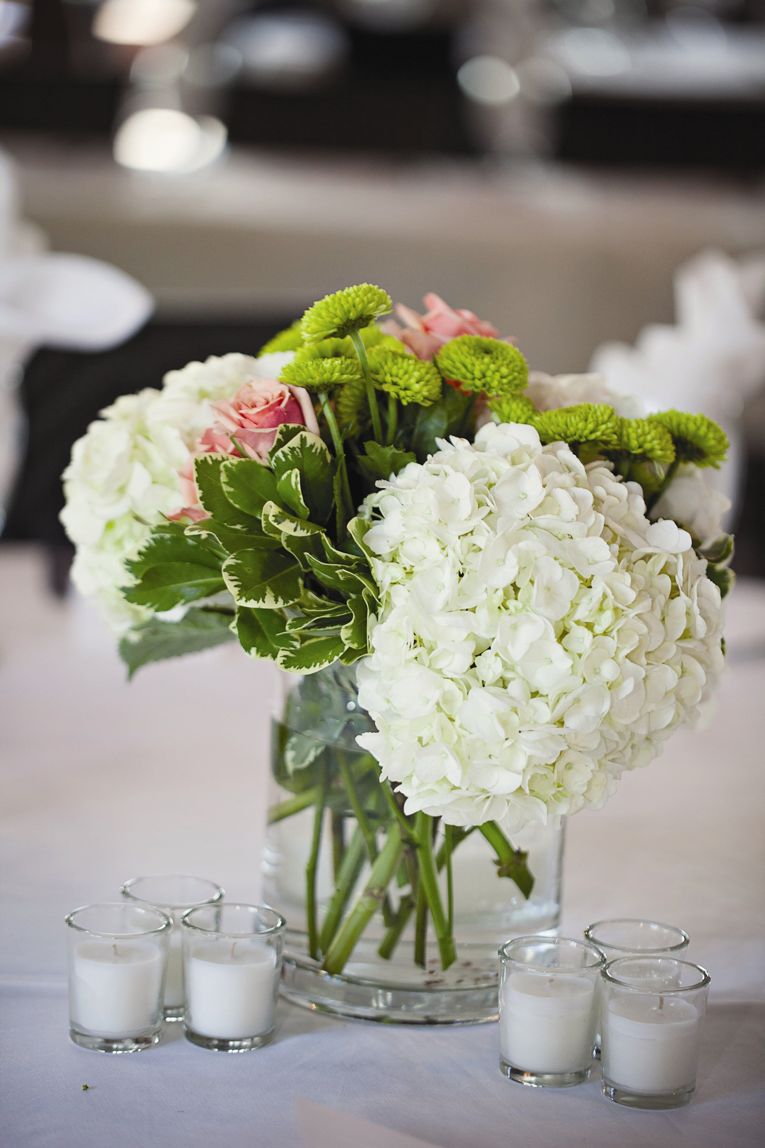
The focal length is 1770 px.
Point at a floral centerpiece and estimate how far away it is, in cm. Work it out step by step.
Location: (418, 582)
Edge pixels: (119, 398), (658, 743)
Apparent size = √((658 − 119)² + (743 − 398)²) = 640 px
Actual size ≈ 27.8 cm
Depth = focal length × actual size ÷ apparent size = 1770 × 27.8 ÷ 640 = 76.9 cm
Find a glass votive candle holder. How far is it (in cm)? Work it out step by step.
Location: (117, 975)
Edge pixels: (112, 1052), (121, 901)
Apparent size = √((121 − 112)² + (1052 − 901)²) = 151 px
Actual size ≈ 6.6 cm
Depth = focal length × actual size ÷ apparent size = 1770 × 6.6 ÷ 151 = 77.4 cm
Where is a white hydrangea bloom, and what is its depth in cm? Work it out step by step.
Location: (527, 630)
Edge pixels: (516, 827), (533, 431)
Apparent size = √((533 − 516)² + (827 − 431)²) = 396 px
Actual size ≈ 16.4 cm
Depth = focal length × actual size ÷ apparent size = 1770 × 16.4 ÷ 396 = 73.3 cm
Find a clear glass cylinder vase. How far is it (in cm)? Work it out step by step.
Location: (321, 872)
Edge pixels: (276, 690), (483, 1017)
Apparent size = √((483 − 276)² + (1017 − 690)²) = 387 px
Actual size ≈ 18.1 cm
Depth = focal length × actual size ÷ apparent size = 1770 × 18.1 ÷ 387 = 82.8 cm
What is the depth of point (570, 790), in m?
0.74
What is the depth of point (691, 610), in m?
0.76
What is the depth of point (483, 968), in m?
0.83
